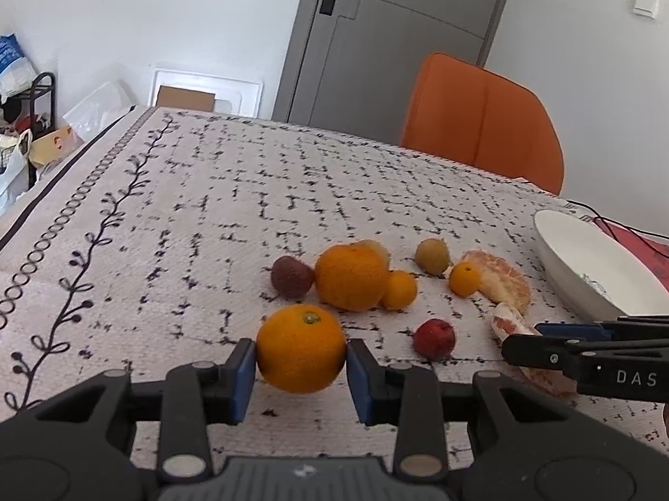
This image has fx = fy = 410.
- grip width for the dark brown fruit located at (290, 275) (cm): 2.5
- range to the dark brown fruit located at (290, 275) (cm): 22.6
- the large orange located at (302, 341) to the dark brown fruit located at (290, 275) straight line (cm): 8.4
